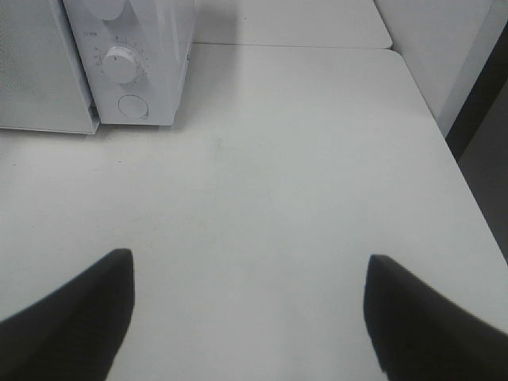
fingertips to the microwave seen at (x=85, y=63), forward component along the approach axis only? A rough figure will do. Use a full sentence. To be level with the microwave seen at (x=85, y=63), the gripper must still advance 36 centimetres.
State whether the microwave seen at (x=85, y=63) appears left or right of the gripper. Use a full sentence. Horizontally, the microwave seen at (x=85, y=63) is offset from the gripper to the left.
